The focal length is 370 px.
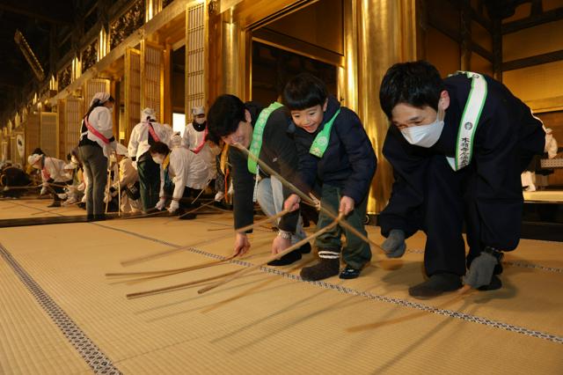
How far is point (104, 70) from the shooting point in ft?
25.2

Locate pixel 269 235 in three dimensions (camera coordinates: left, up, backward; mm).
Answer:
(80, -323, -2520)

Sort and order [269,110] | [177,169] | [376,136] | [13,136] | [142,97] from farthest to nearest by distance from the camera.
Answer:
[13,136], [142,97], [177,169], [376,136], [269,110]

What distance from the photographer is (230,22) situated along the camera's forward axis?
4637mm

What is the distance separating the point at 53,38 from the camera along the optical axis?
1088cm

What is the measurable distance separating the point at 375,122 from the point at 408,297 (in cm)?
220

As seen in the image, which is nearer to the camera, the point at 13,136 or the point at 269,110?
the point at 269,110

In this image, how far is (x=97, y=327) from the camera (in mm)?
930

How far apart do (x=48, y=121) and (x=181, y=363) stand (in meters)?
12.7

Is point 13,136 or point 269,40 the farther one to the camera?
point 13,136

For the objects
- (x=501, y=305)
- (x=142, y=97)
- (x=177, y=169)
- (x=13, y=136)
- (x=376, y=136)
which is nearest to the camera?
(x=501, y=305)

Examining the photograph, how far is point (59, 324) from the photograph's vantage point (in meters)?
0.95

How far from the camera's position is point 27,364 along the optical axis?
0.73 meters

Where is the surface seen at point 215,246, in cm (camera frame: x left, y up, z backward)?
(36, -32, -205)

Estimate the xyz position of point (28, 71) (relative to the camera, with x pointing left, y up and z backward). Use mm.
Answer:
(9555, 4370, -14133)

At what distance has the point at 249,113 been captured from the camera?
65.6 inches

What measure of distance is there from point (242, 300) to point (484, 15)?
23.8ft

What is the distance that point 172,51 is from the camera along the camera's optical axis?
6.35 metres

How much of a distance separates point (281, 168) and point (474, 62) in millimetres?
5893

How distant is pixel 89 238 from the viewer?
2.42 meters

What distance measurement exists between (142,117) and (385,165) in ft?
8.93

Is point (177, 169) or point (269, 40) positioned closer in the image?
point (177, 169)

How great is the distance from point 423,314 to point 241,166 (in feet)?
3.35
